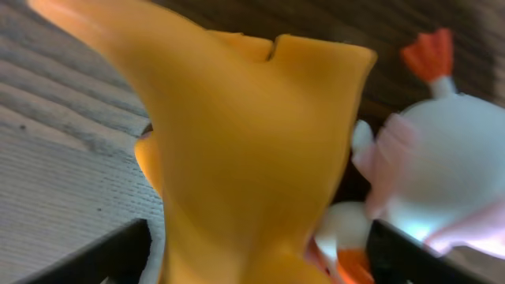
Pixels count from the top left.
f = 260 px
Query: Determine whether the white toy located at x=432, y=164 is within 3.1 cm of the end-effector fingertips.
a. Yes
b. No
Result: b
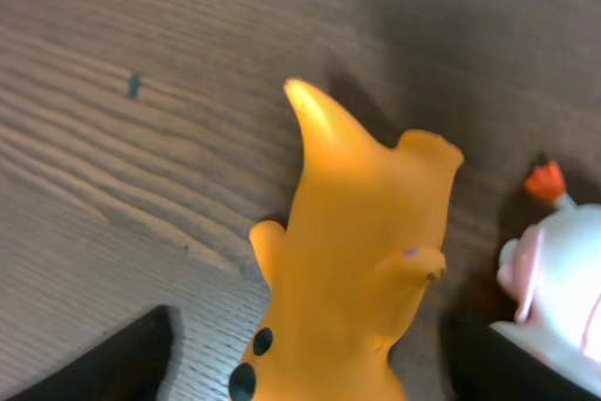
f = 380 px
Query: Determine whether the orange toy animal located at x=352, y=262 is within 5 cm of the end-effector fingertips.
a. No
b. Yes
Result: b
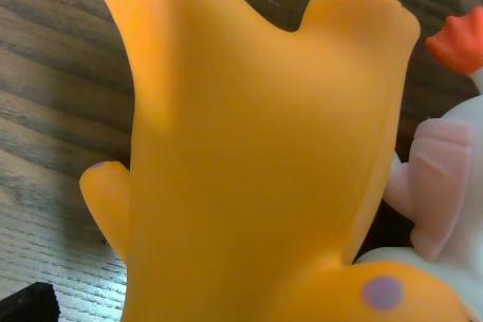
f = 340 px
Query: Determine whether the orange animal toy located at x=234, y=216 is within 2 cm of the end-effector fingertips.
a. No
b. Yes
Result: a
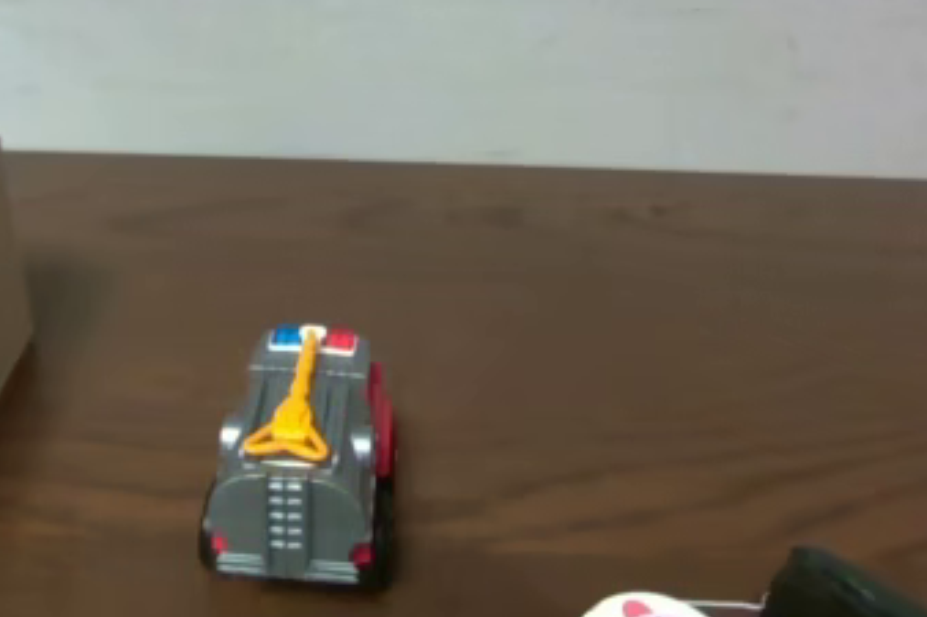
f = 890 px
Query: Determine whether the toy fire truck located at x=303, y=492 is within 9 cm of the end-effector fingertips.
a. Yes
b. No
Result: b
